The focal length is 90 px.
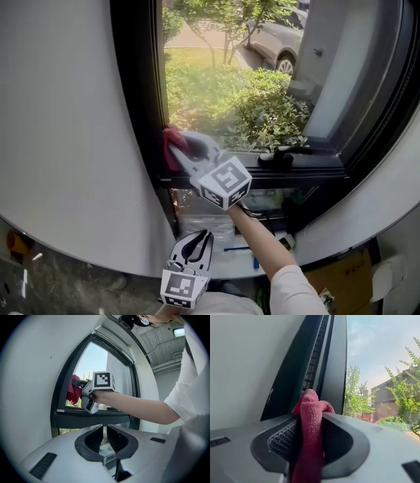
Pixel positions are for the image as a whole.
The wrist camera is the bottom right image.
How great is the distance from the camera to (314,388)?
133mm

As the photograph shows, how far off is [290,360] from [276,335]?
0.066m

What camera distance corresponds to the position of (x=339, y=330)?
0.179 m

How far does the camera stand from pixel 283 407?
0.143 meters

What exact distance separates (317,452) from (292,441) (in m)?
0.031

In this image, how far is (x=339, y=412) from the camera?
16.3cm

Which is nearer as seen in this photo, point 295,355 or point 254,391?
point 254,391

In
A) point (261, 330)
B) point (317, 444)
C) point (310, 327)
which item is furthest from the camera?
point (310, 327)

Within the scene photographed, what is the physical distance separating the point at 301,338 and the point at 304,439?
0.632ft

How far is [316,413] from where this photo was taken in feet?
0.309

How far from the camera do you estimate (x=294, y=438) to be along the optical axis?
0.321 ft

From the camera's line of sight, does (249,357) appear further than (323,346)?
No

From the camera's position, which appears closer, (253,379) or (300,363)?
(253,379)

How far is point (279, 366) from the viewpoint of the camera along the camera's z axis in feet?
0.485

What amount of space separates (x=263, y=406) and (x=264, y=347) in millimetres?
106

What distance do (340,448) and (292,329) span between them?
0.230m

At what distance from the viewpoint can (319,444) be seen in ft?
0.328

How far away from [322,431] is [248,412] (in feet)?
0.369

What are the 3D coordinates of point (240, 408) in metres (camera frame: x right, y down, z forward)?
(-0.113, 0.023, 0.117)

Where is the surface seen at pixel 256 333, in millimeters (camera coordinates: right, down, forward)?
(-117, -119, 119)

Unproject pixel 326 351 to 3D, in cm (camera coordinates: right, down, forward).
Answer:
(2.3, -8.9, 15.1)

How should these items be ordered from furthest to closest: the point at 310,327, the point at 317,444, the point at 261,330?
the point at 310,327
the point at 261,330
the point at 317,444

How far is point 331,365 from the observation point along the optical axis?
155mm
